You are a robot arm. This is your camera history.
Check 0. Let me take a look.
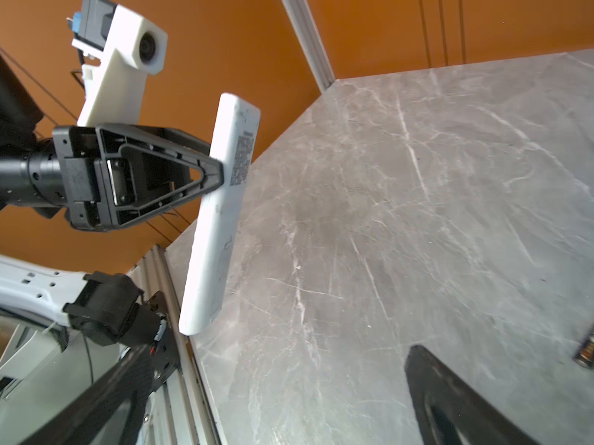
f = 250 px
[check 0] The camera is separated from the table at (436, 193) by 35.7 cm.
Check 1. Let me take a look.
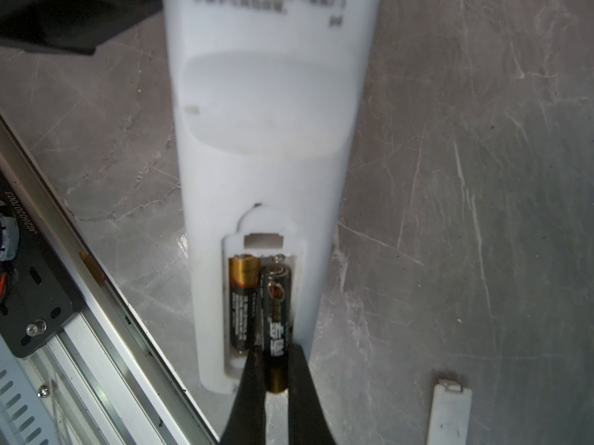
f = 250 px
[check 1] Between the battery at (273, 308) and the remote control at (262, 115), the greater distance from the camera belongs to the battery.
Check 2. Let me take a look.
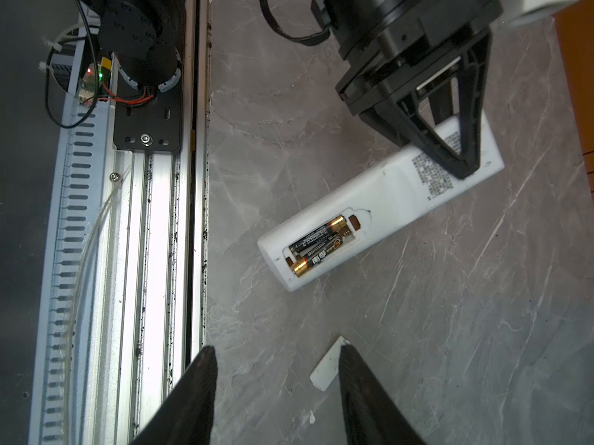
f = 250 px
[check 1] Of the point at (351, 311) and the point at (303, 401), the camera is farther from the point at (351, 311).
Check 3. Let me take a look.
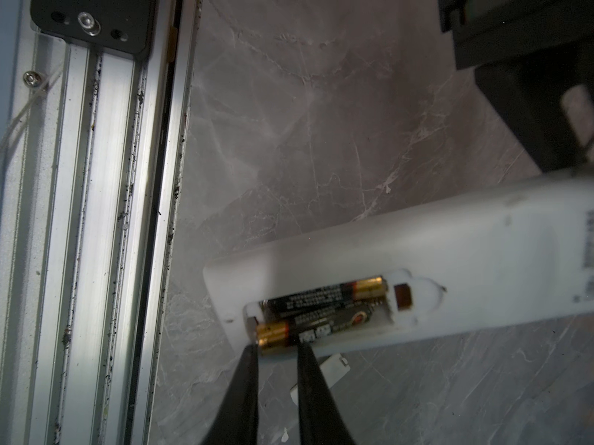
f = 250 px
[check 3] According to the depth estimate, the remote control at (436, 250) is 8.3 cm from the camera.
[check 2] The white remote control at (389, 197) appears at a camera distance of 18.3 cm.
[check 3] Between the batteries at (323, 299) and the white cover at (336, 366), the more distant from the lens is the white cover.
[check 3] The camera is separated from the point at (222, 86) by 20.0 cm.
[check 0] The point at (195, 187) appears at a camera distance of 16.9 cm.
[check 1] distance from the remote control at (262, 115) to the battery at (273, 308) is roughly 5.7 cm
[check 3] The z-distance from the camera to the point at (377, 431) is 28.2 cm.
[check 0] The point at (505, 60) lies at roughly 45.8 cm from the camera.
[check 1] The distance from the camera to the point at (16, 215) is 20.4 cm.
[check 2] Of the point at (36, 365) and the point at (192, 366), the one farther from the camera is the point at (36, 365).
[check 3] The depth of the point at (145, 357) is 20.2 cm.
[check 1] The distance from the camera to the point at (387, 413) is 19.5 cm.
